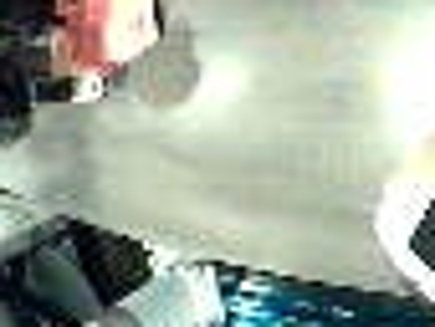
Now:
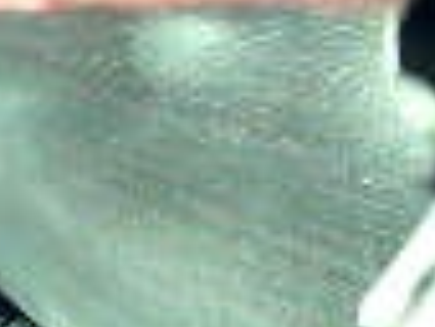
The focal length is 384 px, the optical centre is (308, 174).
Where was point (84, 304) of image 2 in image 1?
[200, 179]
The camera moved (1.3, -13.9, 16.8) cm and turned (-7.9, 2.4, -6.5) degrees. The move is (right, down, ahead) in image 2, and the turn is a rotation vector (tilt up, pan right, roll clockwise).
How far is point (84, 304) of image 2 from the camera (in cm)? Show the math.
Match in image 1: (200, 179)
Lens distortion: too large to triangulate
Depth: about 20.7 cm
